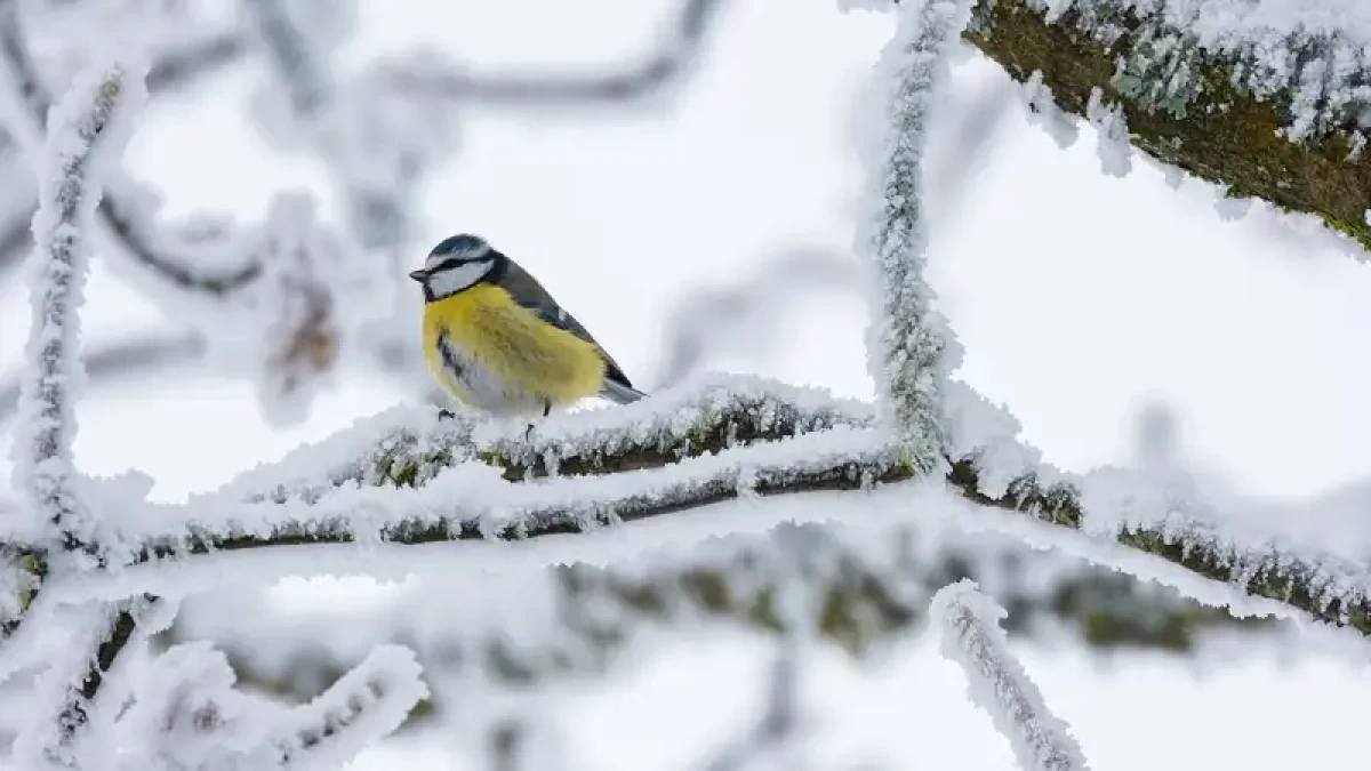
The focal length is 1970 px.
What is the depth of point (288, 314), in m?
0.75
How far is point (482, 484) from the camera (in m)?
0.47
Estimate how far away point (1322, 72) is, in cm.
46.8
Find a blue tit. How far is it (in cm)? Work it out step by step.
Position in the image: (506, 335)
Edges: (418, 270), (624, 403)
Size in the image = √((624 - 418)² + (403 - 270)²) = 245 px
True size ≈ 10.5 cm
Distance from the camera = focal length × true size / size in the image = 1970 × 10.5 / 245 = 84.4 cm
